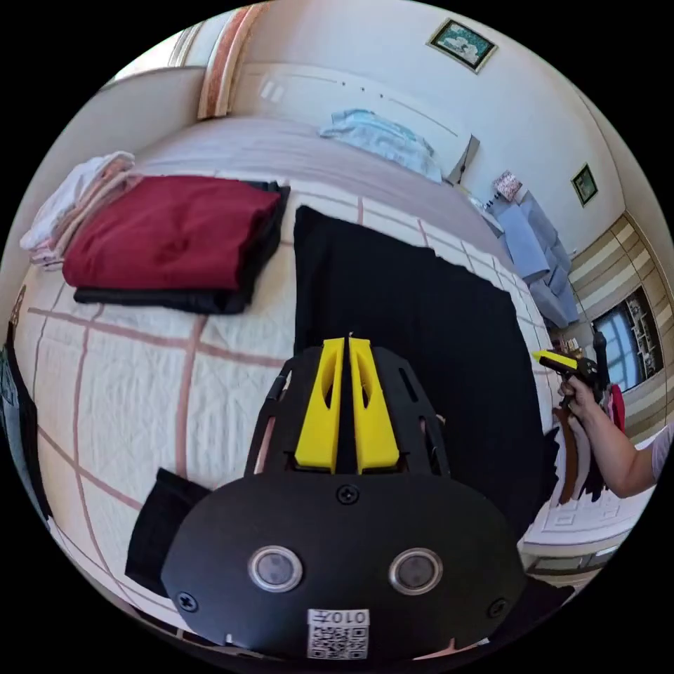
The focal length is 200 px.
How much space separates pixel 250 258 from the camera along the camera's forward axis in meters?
0.211

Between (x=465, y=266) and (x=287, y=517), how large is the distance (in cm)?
63.8

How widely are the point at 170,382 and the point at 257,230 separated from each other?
0.688 ft

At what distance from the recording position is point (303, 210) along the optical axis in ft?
1.058

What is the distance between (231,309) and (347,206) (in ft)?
1.218

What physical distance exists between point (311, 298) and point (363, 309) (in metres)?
0.078

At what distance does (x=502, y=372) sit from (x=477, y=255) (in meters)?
0.465

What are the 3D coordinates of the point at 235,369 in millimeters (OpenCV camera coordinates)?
(-110, 27, 192)

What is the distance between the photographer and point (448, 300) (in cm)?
36.3

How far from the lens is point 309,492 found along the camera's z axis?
0.047 metres

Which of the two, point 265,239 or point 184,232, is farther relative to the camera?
point 265,239

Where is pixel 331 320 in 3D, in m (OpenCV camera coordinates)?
(-0.010, -0.030, 0.253)

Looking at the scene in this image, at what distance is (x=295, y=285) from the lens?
0.261 metres

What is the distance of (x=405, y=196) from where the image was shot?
568mm

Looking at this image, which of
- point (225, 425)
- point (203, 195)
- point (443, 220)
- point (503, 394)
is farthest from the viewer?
point (443, 220)

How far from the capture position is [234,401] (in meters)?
0.180

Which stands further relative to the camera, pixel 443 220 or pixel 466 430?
pixel 443 220

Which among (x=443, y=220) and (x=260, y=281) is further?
(x=443, y=220)

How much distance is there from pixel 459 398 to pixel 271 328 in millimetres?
290

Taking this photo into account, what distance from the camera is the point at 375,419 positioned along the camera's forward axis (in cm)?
7.5

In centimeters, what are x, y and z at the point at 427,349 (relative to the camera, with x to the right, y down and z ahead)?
(13.8, 0.9, 28.8)

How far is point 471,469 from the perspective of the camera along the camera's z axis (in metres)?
0.223

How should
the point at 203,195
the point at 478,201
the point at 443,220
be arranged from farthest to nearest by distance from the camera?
the point at 478,201 > the point at 443,220 > the point at 203,195
